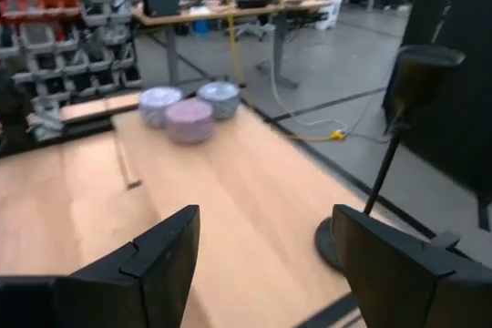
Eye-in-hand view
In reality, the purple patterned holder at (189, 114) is 6.0 centimetres wide.
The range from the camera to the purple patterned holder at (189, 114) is 37.7 centimetres.
